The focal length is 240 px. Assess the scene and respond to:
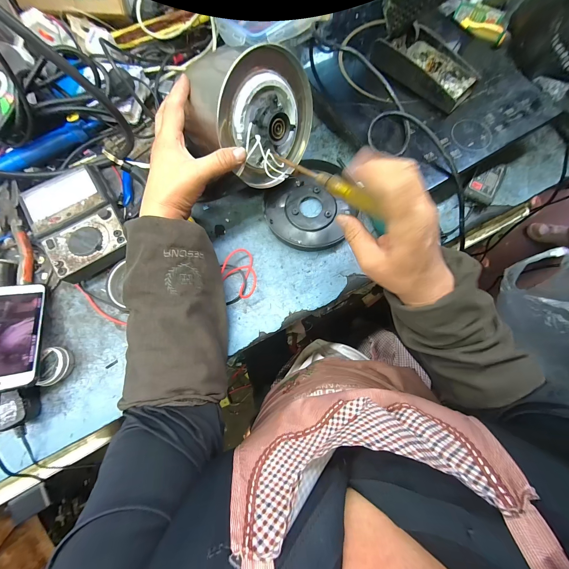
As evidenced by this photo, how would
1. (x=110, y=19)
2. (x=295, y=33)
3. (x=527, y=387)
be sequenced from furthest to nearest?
(x=110, y=19) → (x=295, y=33) → (x=527, y=387)

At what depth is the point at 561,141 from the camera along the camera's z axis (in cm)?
44.4

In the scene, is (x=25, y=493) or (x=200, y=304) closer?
(x=200, y=304)

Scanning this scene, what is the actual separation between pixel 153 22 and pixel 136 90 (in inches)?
8.11

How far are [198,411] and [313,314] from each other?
910 millimetres

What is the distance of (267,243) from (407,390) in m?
0.331

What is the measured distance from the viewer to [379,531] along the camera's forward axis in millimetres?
168

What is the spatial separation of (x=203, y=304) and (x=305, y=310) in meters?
0.148

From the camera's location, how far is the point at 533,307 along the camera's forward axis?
1.599 feet

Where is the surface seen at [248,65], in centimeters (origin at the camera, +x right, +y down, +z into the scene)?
(-4.6, -28.1, 31.4)

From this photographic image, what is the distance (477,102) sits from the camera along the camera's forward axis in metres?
0.388

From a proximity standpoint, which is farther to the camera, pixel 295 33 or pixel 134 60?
pixel 134 60

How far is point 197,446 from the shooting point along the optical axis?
24.9 cm

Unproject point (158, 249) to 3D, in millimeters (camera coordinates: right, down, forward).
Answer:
(-142, -40, 276)

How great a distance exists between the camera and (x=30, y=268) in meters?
0.389

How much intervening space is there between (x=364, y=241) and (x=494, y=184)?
31.1 centimetres

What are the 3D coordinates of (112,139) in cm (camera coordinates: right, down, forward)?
(-31.1, -26.2, 44.2)

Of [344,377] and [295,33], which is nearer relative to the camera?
[344,377]

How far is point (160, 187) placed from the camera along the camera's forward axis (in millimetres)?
289

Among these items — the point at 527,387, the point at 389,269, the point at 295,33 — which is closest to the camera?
the point at 389,269

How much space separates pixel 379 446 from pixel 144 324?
0.256m

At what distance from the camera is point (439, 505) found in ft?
0.539

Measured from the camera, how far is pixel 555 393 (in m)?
0.273
